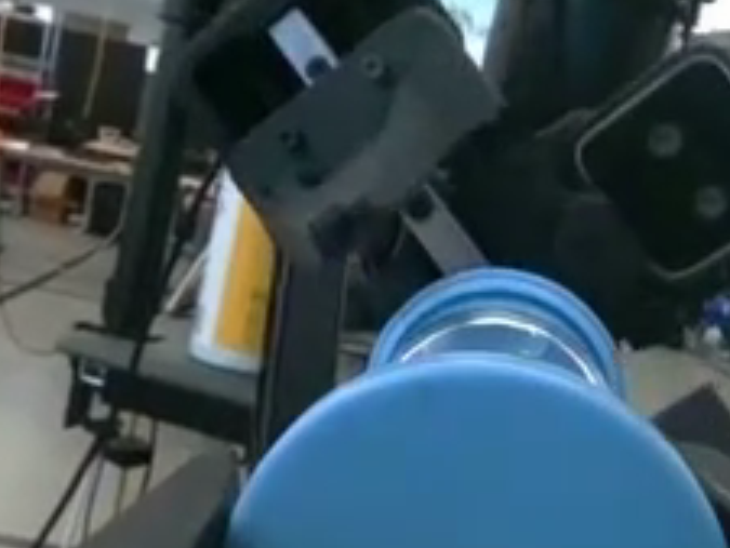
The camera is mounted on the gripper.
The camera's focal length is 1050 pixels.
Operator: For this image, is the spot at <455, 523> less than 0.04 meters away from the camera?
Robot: Nope
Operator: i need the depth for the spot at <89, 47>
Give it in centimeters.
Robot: About 530.4 centimeters
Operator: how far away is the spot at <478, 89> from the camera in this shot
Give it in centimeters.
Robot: About 22.8 centimeters
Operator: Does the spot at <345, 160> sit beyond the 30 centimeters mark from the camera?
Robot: Nope
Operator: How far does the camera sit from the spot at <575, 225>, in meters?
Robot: About 0.253 meters
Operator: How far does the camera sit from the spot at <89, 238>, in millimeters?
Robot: About 5941 millimeters
